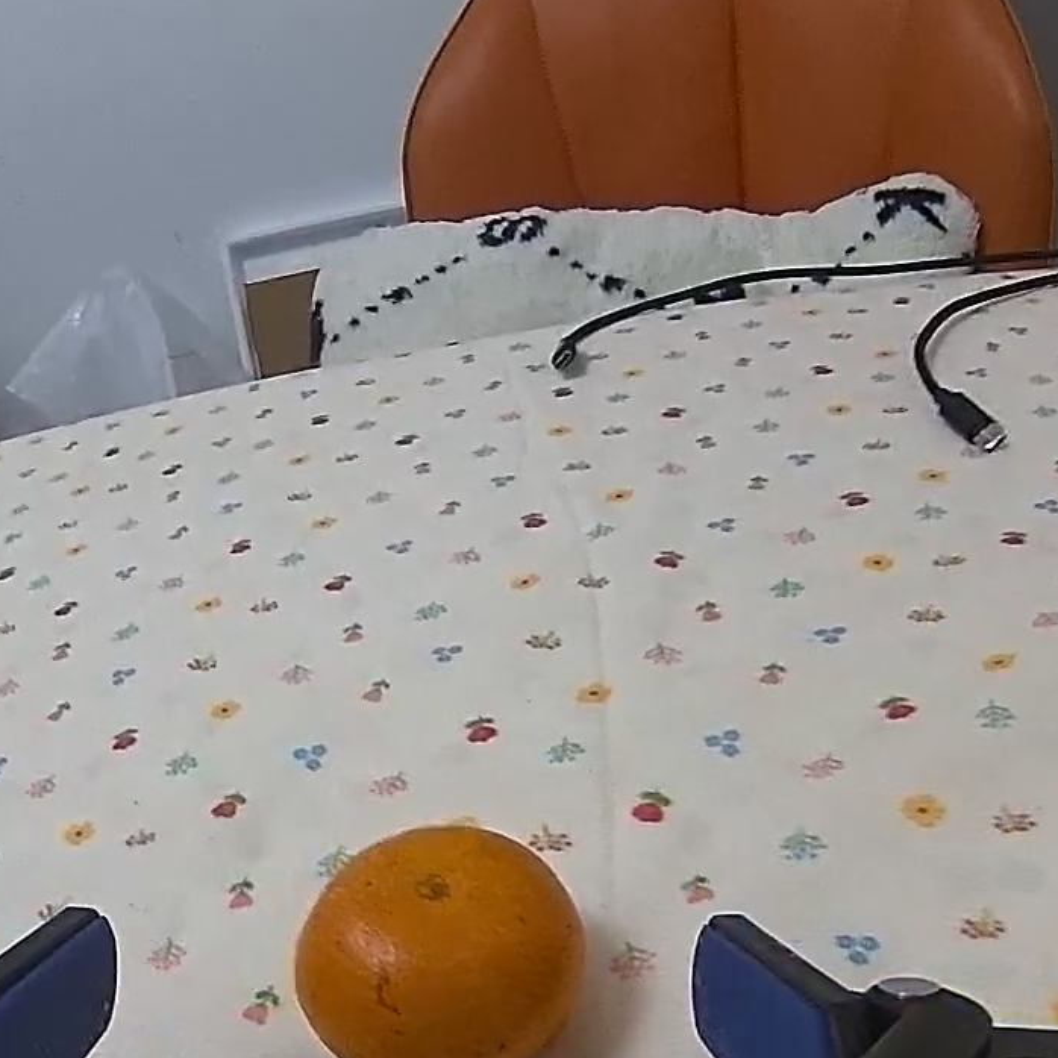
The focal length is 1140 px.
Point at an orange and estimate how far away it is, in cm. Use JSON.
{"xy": [441, 958], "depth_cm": 15.6}
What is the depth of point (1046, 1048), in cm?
8.1
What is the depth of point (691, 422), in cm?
34.1
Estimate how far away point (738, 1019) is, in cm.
11.6
